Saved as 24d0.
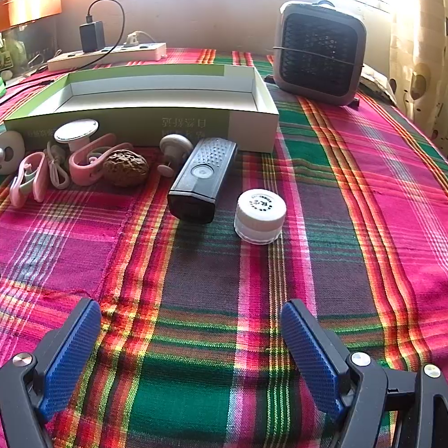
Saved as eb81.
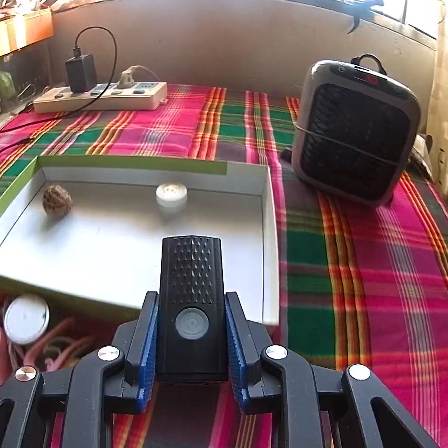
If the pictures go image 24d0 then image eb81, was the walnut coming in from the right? yes
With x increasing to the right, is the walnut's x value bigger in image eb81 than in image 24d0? no
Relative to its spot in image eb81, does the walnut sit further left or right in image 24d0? right
